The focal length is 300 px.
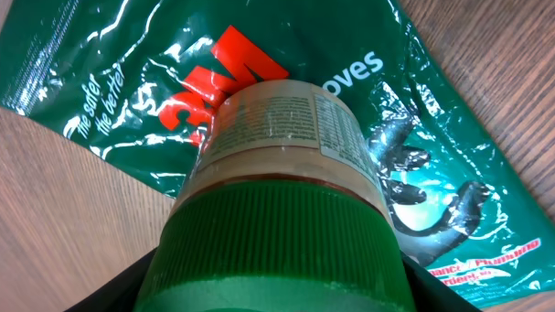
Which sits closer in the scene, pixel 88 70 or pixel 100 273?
pixel 88 70

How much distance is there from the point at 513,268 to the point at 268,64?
0.577 feet

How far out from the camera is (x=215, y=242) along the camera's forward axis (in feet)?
0.202

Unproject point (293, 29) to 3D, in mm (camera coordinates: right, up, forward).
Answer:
(6, 45, 104)

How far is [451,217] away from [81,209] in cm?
22.8

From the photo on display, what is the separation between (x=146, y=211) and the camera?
0.195 m

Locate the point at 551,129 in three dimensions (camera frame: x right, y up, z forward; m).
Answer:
(0.117, 0.011, 0.125)

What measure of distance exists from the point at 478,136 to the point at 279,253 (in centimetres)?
10.9

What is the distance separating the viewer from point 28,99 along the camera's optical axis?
0.456 ft

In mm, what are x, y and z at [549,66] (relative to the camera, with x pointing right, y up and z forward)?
(101, 33, 109)

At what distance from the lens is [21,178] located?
18.9cm

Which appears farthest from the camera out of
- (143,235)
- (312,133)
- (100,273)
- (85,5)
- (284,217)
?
(100,273)

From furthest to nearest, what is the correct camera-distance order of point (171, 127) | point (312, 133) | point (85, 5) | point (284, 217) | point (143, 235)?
point (143, 235) > point (171, 127) > point (85, 5) > point (312, 133) > point (284, 217)

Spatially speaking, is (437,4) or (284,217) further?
(437,4)

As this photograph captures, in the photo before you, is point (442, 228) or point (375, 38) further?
point (442, 228)

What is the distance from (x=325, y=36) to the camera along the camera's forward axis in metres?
0.104

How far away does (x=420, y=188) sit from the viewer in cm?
14.1

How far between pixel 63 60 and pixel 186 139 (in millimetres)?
60

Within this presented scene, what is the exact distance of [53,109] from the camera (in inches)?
5.52

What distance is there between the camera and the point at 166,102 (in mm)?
127

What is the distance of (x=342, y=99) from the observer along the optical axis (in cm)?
11.7

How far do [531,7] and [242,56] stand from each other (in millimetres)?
100

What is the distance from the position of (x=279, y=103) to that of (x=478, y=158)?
0.093m
